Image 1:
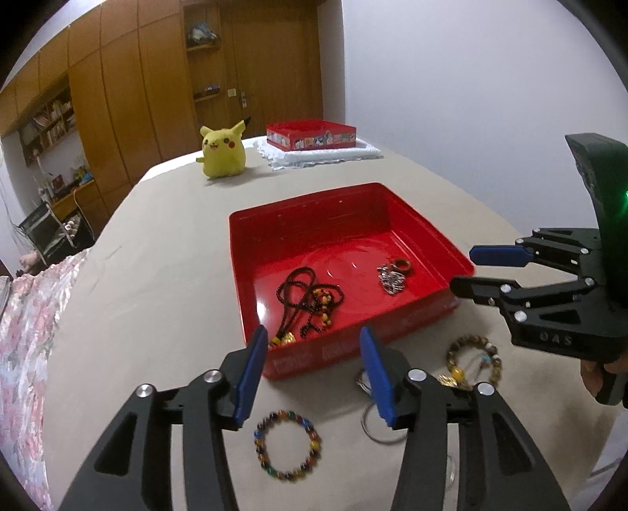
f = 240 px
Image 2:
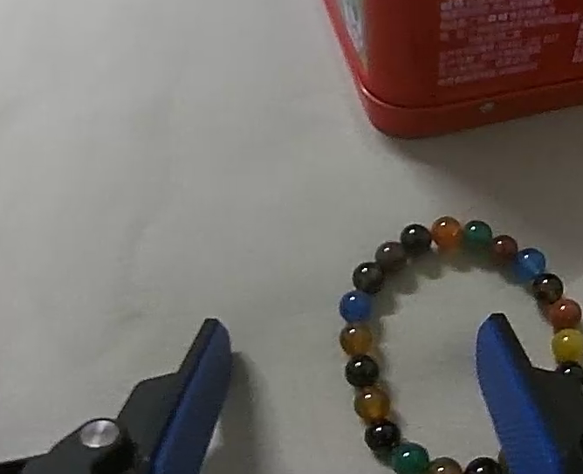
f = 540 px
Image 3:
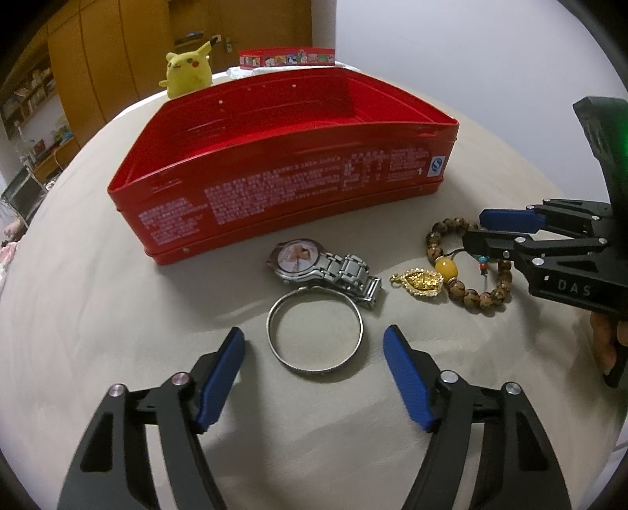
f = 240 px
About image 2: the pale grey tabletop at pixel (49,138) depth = 0.179 m
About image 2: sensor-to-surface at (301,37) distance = 0.187 m
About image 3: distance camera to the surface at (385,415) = 0.094 m
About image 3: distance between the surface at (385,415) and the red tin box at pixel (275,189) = 0.134 m
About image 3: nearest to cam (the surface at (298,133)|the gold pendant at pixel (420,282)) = the surface at (298,133)
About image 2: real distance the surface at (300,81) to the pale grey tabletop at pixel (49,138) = 0.093 m
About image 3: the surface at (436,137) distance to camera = 0.137 m
